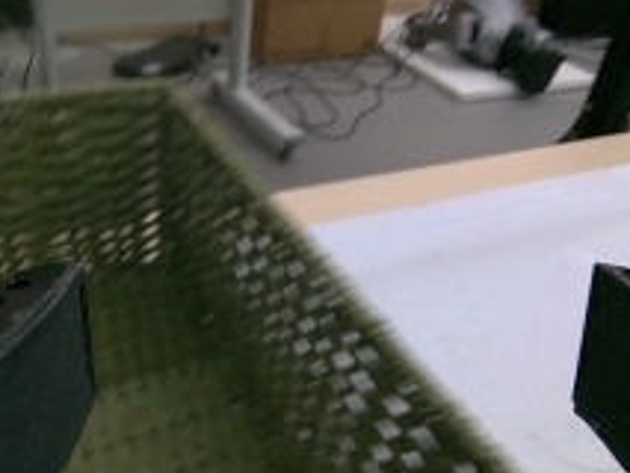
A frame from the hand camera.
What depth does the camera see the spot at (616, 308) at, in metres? Roughly 0.094 m from the viewpoint.
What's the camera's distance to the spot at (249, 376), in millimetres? I'd estimate 286 mm.
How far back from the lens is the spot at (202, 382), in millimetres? I'd estimate 310 mm.
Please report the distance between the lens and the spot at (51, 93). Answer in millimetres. Approximately 290 mm.
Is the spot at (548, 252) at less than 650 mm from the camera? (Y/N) Y
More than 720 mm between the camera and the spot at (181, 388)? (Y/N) N
